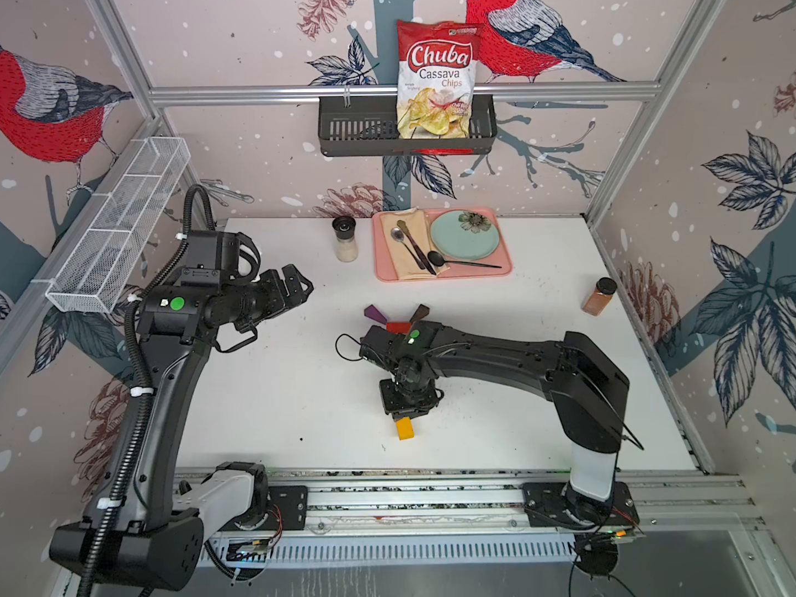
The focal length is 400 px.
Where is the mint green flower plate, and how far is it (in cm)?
(454, 235), 117.4 cm
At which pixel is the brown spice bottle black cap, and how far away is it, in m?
(595, 304), 0.976 m
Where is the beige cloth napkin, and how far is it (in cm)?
(405, 266), 110.6 cm
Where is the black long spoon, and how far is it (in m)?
(435, 257), 1.108 m
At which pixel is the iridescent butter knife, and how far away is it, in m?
(429, 267), 1.104 m
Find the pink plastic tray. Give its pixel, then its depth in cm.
(422, 244), 115.3 cm
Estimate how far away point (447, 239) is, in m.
1.152
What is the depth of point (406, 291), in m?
1.073
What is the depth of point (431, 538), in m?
0.718
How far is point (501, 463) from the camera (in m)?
0.797
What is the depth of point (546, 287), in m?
1.073
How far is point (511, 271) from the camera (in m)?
1.097
